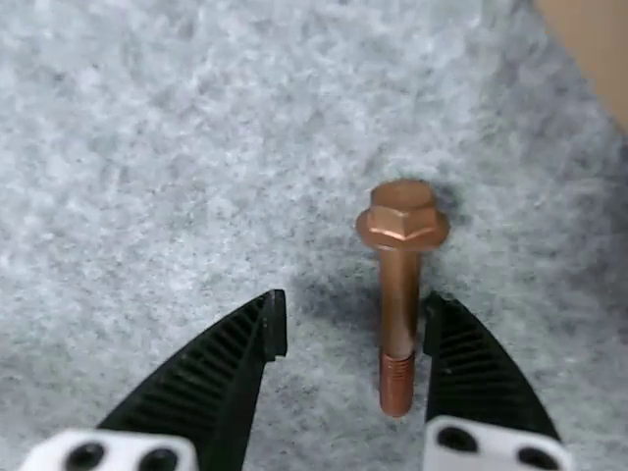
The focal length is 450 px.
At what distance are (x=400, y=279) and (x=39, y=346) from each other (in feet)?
0.440

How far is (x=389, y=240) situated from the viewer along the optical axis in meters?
0.111

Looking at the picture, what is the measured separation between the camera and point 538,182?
0.112 meters

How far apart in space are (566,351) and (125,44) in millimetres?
150

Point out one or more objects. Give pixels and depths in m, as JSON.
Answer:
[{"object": "cardboard box", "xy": [593, 45], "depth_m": 0.094}]

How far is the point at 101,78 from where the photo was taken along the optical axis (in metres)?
0.115

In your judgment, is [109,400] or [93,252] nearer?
[93,252]

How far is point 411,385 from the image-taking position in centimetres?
14.0

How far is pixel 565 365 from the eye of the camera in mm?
136

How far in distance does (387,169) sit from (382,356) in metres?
0.058

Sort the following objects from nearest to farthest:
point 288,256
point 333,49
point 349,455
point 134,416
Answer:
point 134,416 < point 333,49 < point 288,256 < point 349,455

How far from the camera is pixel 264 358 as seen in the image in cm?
11.9

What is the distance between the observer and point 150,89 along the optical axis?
11.5 centimetres

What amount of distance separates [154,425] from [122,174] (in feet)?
0.238

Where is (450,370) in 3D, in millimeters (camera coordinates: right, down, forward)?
(31, 29, 92)

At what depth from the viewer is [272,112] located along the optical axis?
113mm

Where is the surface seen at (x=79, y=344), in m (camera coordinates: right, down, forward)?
(-0.080, 0.042, 0.161)

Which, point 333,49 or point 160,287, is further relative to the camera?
point 160,287
